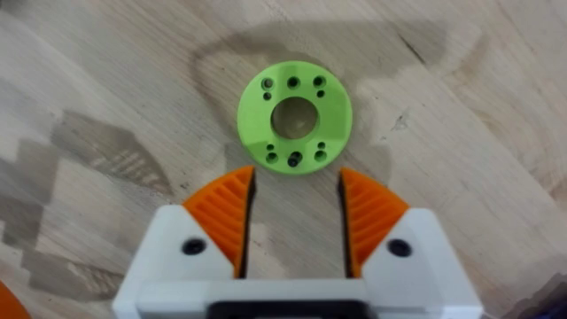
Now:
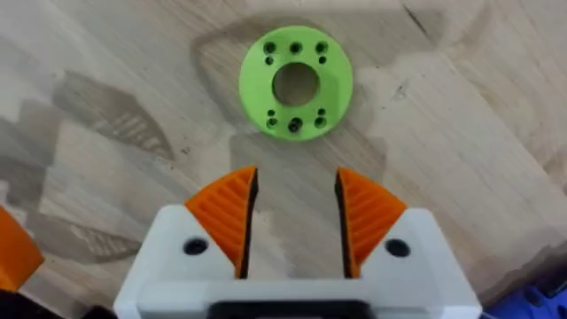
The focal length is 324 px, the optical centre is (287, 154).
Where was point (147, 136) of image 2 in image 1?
[146, 171]
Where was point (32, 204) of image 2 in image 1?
[28, 242]
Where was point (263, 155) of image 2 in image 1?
[263, 188]
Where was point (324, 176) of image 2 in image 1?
[326, 208]
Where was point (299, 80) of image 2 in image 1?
[297, 114]
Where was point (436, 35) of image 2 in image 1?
[434, 64]
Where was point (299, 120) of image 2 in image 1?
[299, 154]
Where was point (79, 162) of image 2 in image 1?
[77, 199]
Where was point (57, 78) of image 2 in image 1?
[55, 117]
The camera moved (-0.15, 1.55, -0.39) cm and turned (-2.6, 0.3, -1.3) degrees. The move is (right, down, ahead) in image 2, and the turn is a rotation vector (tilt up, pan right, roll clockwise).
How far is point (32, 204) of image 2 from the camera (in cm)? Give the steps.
Same point in image 1: (28, 242)
Lens distortion: small
Corrected for the turn = (28, 242) rotated by (2.6, -0.3, 1.3) degrees = (26, 221)
Parallax in y = 221 - 204 = 17 px
Pixels from centre = 221 - 154 = 67 px
Depth = (focal length · move down - pixels from centre · move ahead) / parallax = (324 · 1.55 - 67 · (-0.39)) / 17 = (502.2 - (-26.13)) / 17 = 528.33 / 17 = 31.1 cm
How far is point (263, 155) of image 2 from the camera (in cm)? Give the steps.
Same point in image 1: (263, 188)
Lens distortion: small
Corrected for the turn = (263, 188) rotated by (2.6, -0.3, 1.3) degrees = (261, 173)
Parallax in y = 173 - 155 = 18 px
Pixels from centre = 173 - 154 = 19 px
Depth = (focal length · move down - pixels from centre · move ahead) / parallax = (324 · 1.55 - 19 · (-0.39)) / 18 = (502.2 - (-7.41)) / 18 = 509.61 / 18 = 28.3 cm
